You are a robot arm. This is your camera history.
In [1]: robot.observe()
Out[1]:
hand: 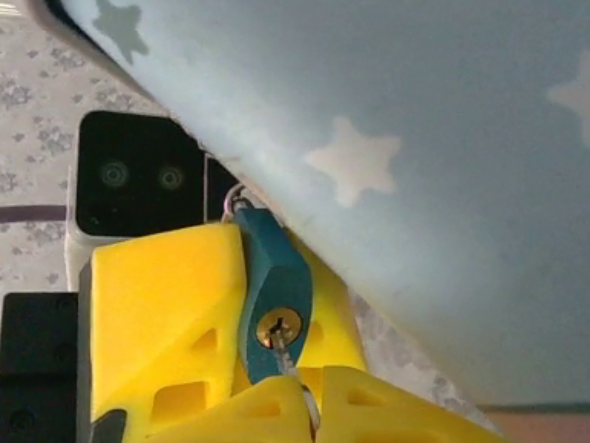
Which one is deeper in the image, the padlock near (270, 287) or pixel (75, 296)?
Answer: pixel (75, 296)
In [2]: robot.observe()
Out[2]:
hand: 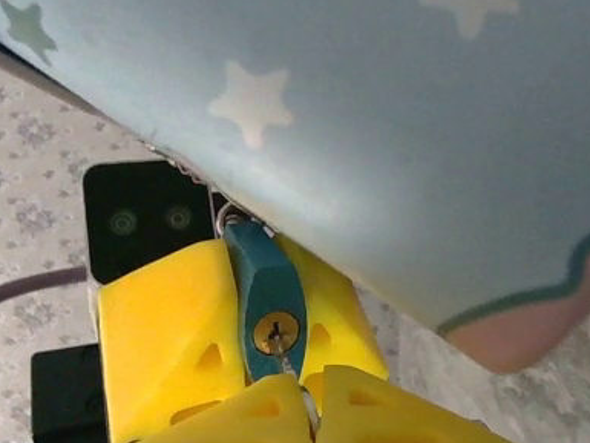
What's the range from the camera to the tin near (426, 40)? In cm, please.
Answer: 4.3 centimetres
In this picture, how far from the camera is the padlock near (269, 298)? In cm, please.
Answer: 10.1 centimetres
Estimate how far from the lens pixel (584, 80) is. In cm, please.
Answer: 4.2 centimetres
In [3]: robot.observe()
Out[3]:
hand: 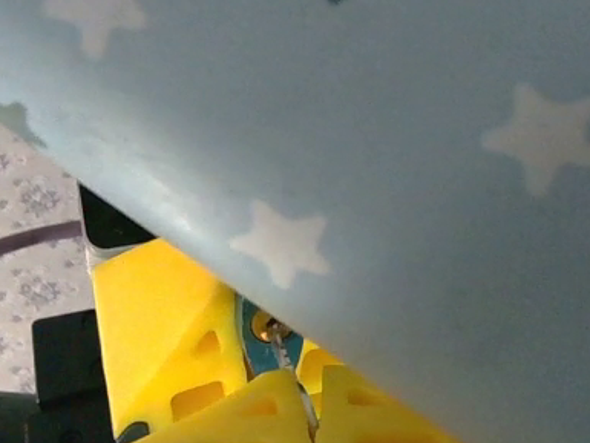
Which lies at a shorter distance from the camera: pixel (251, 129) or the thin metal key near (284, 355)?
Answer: pixel (251, 129)
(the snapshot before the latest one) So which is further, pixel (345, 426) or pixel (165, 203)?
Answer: pixel (165, 203)
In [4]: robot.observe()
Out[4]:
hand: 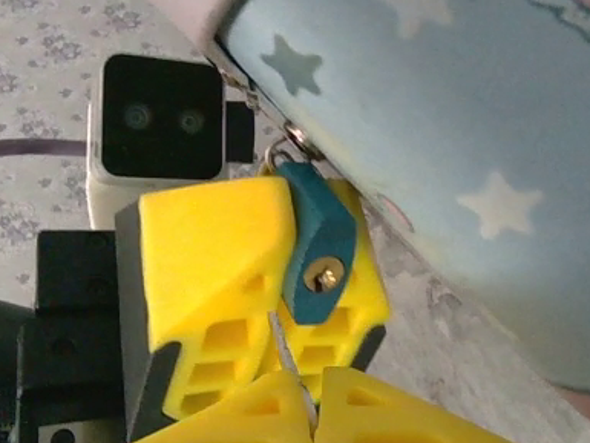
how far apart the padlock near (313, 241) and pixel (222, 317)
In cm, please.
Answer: 2.5 centimetres
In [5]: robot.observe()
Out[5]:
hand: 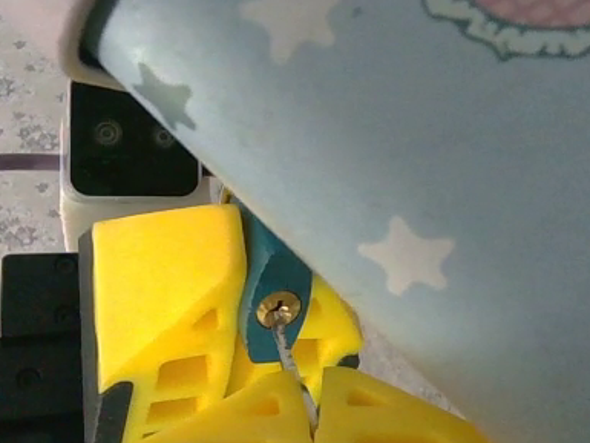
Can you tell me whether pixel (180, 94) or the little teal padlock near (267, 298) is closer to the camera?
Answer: pixel (180, 94)
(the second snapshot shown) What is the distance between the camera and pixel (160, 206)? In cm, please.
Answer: 19.9 centimetres
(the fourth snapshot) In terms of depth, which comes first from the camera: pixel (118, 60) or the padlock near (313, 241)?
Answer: the padlock near (313, 241)
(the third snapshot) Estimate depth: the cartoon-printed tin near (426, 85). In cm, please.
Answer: 4.0 centimetres
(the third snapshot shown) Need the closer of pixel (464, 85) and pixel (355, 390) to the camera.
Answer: pixel (464, 85)
